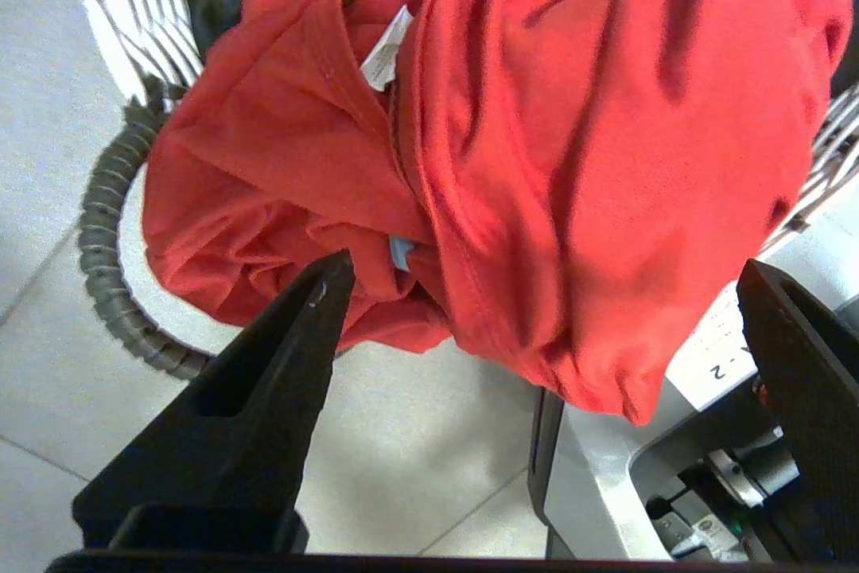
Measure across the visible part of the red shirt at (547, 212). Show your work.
True size ≈ 24.5 cm
Edges: (143, 212), (789, 212)
Apparent size = 789 - 143 = 646 px
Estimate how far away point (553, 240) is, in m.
0.169
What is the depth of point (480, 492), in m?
0.753
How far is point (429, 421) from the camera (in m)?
0.698
